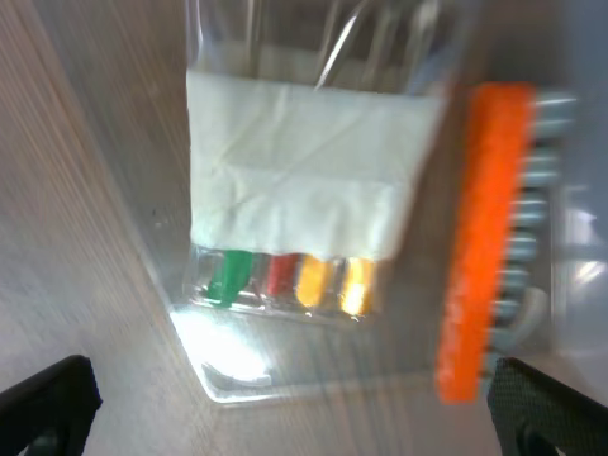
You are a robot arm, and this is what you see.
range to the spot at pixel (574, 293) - 6.4 inches
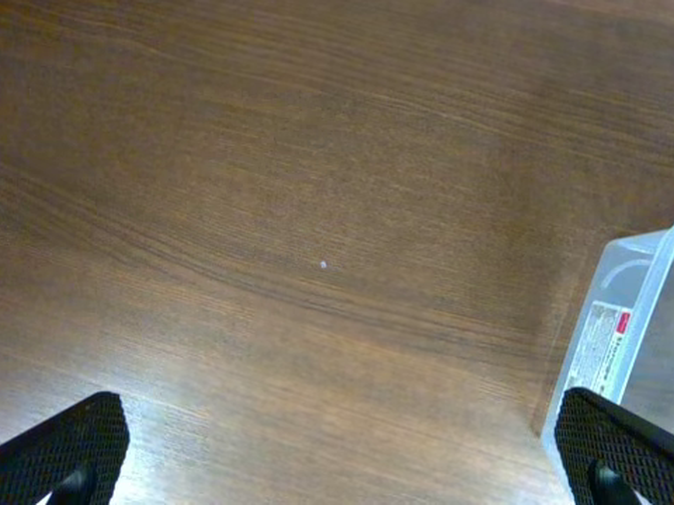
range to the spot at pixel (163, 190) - 14.6 inches
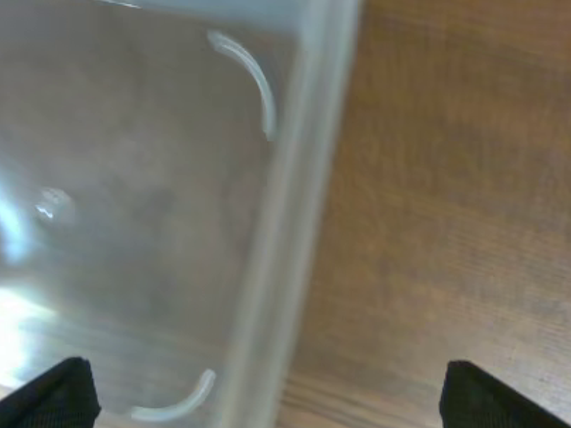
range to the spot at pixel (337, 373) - 6.6 inches
